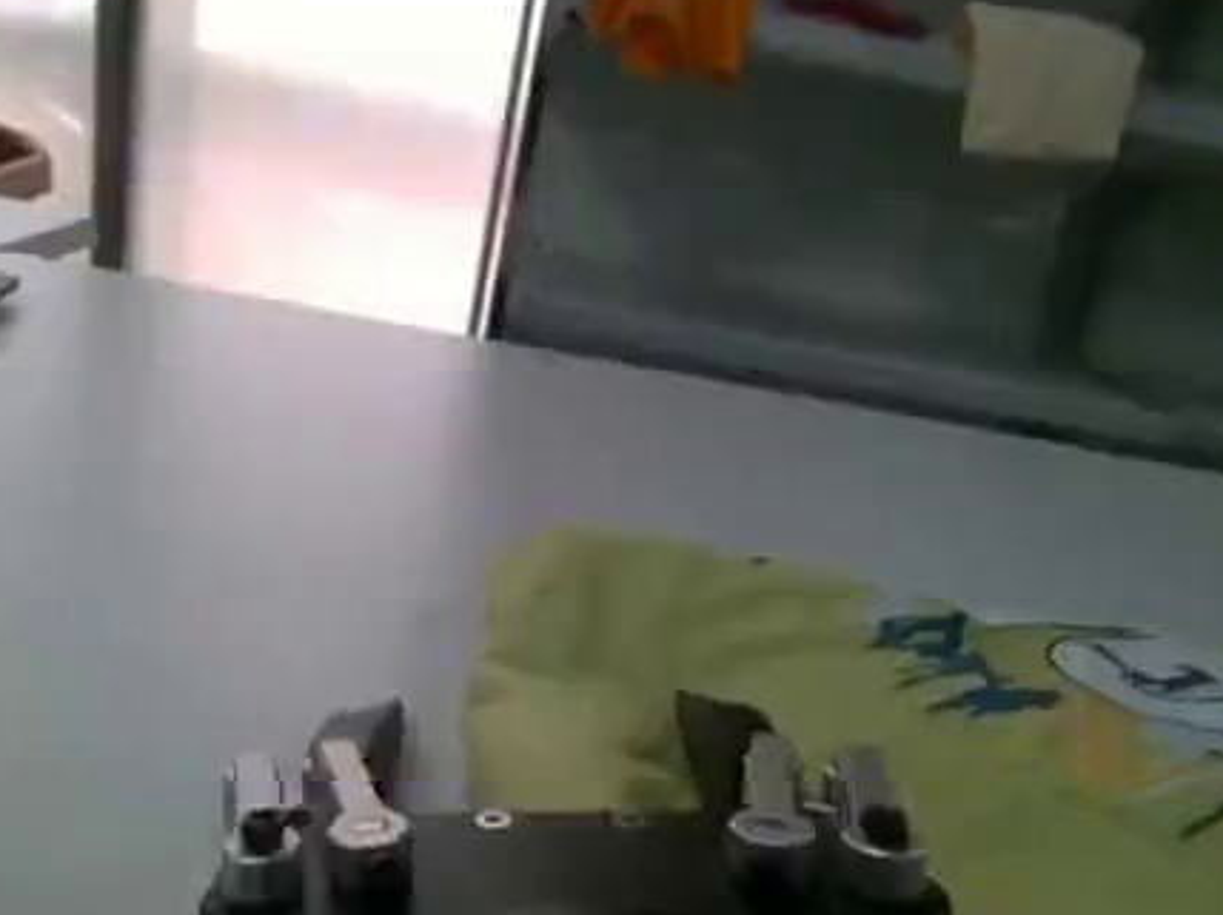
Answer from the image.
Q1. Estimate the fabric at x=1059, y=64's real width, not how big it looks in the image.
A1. 195 mm.

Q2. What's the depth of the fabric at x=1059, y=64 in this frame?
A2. 1076 mm.

